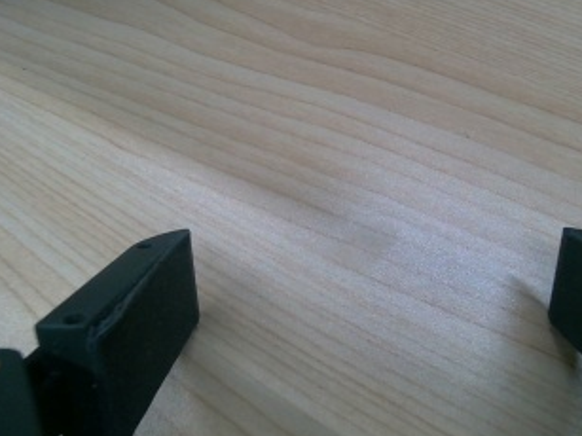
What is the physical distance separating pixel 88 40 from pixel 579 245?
0.223 m

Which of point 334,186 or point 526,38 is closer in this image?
point 334,186

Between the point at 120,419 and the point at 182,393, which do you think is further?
the point at 182,393

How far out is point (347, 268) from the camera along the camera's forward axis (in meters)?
0.138

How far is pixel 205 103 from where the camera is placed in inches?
7.14

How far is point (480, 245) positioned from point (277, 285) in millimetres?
71

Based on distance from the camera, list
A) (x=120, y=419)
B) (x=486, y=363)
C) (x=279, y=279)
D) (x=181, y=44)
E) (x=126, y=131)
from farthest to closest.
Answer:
(x=181, y=44)
(x=126, y=131)
(x=279, y=279)
(x=486, y=363)
(x=120, y=419)

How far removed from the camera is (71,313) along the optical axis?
6.5 centimetres

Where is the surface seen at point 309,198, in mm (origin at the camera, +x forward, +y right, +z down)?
(153, 7, -7)

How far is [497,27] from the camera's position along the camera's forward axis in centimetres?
19.0

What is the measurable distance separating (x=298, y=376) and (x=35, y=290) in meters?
0.093

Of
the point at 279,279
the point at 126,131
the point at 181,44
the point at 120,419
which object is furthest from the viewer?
the point at 181,44

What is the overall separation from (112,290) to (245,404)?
67 mm

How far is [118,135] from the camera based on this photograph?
177mm

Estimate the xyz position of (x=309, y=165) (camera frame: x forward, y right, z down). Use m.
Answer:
(0.160, 0.008, -0.020)

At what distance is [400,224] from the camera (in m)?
0.144

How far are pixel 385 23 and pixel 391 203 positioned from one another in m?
0.103

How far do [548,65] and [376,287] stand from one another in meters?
0.134

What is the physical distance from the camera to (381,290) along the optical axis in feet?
0.436

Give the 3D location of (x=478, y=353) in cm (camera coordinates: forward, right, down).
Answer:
(12.0, 5.7, 4.1)

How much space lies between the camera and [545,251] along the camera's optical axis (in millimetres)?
133

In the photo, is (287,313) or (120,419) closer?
(120,419)

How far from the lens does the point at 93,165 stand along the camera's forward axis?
170 millimetres
